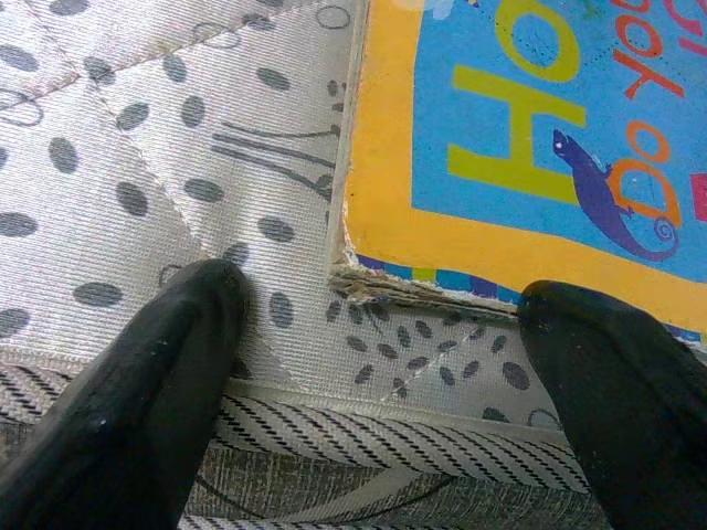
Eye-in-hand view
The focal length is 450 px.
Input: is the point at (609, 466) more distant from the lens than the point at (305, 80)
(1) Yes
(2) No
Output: 2
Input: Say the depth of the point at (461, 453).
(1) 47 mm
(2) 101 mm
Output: 2
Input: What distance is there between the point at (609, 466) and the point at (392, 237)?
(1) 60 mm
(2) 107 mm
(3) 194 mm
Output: 1
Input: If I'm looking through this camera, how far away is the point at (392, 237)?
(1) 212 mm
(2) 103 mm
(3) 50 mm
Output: 2
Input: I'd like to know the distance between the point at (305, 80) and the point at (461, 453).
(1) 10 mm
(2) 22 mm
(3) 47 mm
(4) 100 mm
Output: 4
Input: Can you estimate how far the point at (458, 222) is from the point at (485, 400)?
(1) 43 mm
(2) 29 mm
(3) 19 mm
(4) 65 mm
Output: 1
